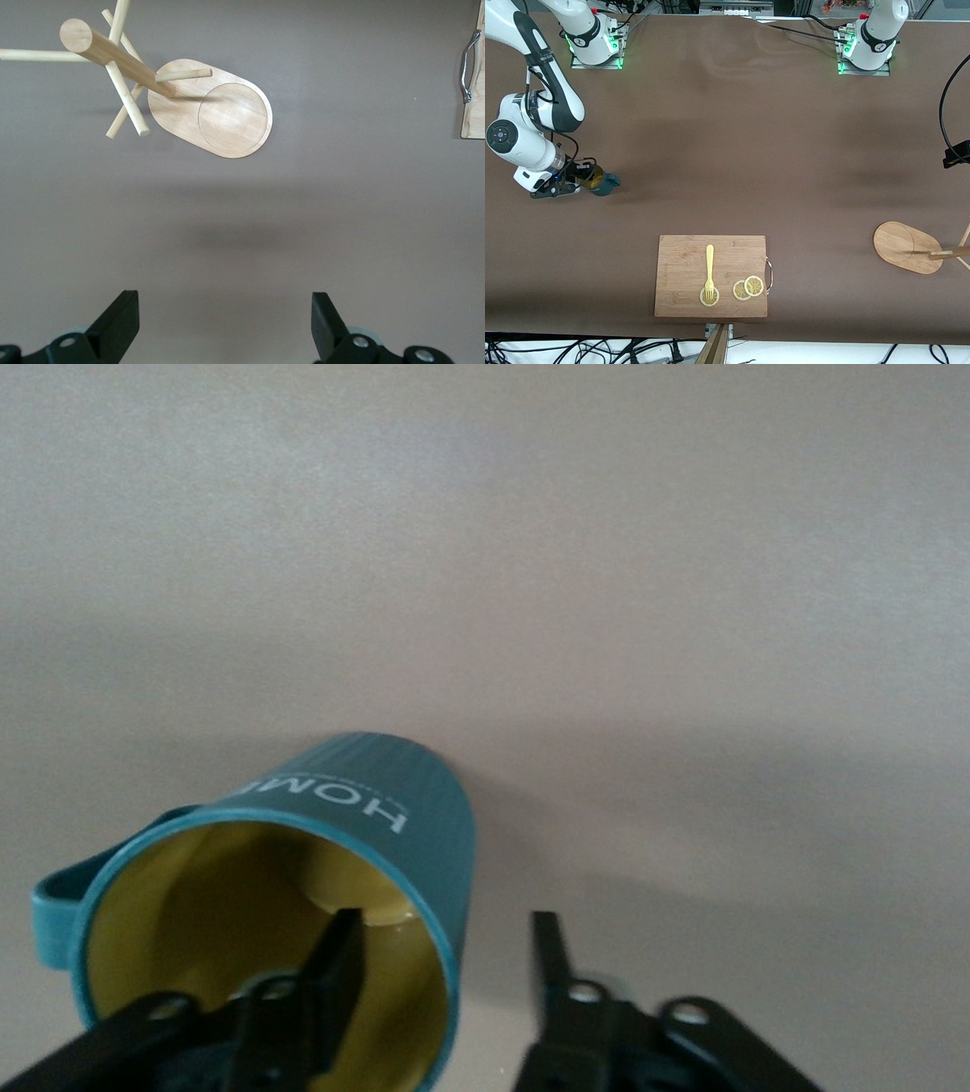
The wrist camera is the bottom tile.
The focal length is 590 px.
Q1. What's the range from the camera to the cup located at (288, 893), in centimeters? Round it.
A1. 22 cm

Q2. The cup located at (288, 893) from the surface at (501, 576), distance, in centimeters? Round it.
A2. 14 cm

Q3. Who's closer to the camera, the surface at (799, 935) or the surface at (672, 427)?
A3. The surface at (672, 427)

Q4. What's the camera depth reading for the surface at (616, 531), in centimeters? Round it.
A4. 19 cm

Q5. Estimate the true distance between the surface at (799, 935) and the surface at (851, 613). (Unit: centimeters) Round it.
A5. 12 cm

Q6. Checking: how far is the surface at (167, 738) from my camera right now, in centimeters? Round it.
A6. 21 cm

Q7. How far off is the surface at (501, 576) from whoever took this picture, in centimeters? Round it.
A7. 20 cm

